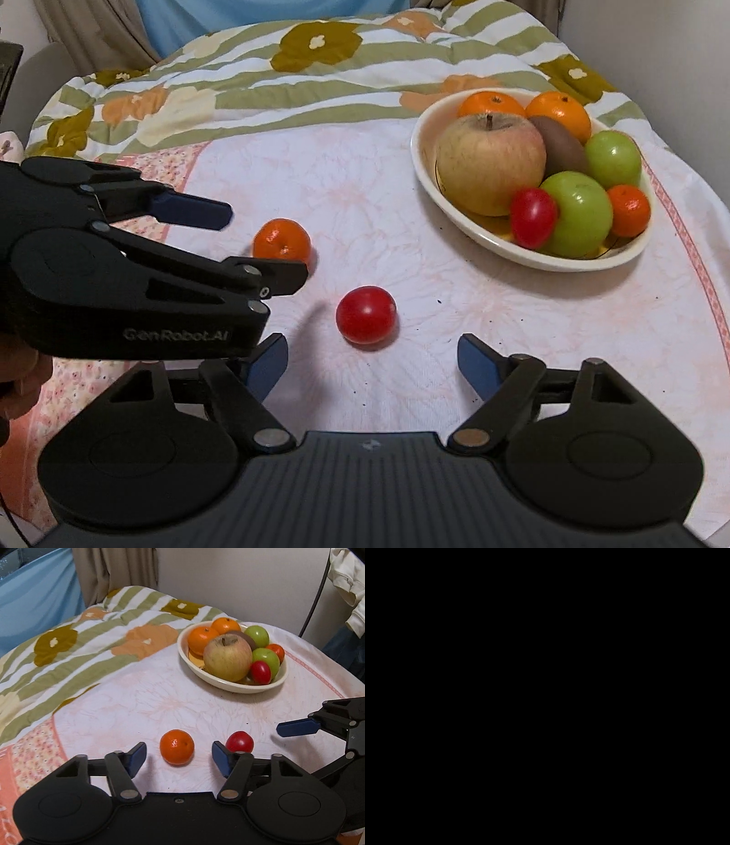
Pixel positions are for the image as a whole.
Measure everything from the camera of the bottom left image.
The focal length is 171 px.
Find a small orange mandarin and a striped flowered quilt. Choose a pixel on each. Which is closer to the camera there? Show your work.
Small orange mandarin: at (177, 746), depth ≈ 16.5 cm
Striped flowered quilt: at (75, 639), depth ≈ 60.2 cm
Comparison: 16.5 < 60.2
Closer to the camera: small orange mandarin
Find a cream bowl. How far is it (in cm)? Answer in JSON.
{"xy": [230, 685], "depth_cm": 21.0}
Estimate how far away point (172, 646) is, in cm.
32.8
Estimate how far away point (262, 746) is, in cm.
19.6
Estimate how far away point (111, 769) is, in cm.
8.1
